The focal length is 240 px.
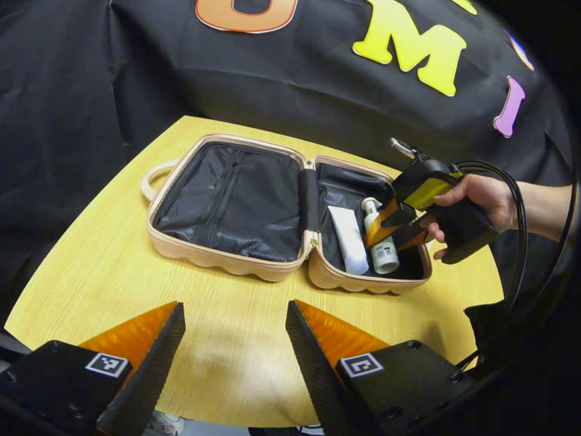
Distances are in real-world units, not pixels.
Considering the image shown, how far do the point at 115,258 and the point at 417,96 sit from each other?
2.619 feet

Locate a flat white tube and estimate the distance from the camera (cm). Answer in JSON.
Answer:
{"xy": [350, 239], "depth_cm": 37.2}

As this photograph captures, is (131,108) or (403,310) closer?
(403,310)

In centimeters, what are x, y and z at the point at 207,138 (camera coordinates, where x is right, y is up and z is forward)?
(-15.1, 17.2, 39.3)

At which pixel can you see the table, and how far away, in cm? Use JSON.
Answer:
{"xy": [103, 286], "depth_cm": 20.5}

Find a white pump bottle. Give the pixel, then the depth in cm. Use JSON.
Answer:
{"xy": [380, 245], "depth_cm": 35.1}

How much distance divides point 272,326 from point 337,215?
9.61 inches

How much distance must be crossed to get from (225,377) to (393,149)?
0.738 meters

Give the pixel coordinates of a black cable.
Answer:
(523,226)

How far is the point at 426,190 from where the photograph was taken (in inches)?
10.31

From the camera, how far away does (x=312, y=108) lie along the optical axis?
55.3cm

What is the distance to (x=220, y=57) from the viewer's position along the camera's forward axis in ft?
1.400

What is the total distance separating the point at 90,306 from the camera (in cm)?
17.9

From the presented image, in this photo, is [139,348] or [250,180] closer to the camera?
[139,348]

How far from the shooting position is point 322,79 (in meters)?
0.489

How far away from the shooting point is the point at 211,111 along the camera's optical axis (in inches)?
21.67

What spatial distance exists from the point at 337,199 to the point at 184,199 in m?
0.293

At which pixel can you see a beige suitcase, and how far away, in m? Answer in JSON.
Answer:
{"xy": [228, 261], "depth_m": 0.254}

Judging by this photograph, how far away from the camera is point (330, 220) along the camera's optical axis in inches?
16.14

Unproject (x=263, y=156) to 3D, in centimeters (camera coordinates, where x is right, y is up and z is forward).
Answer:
(-4.9, 13.3, 42.5)

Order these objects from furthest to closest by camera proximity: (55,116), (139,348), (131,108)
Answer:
(131,108)
(55,116)
(139,348)

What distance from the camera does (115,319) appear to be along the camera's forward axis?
18.5 centimetres
